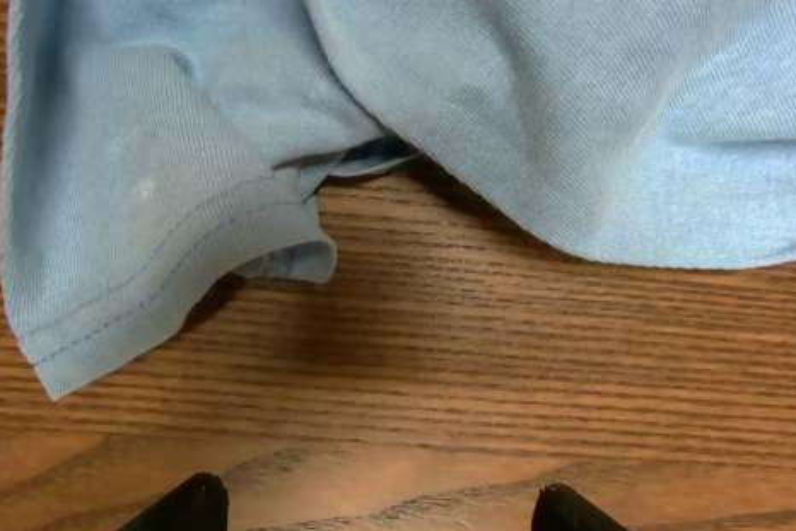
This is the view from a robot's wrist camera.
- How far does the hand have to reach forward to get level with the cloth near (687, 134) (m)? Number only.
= 0.062
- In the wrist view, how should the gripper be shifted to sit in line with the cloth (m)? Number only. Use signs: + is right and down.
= [0.071, -0.052]
